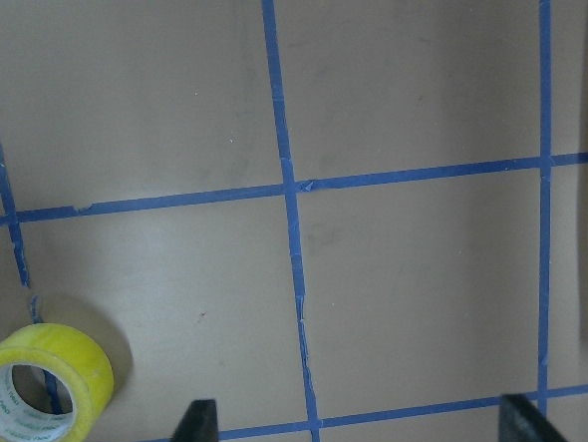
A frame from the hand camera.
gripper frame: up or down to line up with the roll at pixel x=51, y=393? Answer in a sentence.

The gripper should go down.

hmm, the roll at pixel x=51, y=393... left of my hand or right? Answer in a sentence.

Pretty sure it's left.

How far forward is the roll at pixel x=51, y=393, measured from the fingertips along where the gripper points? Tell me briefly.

27.2 cm from the fingertips.

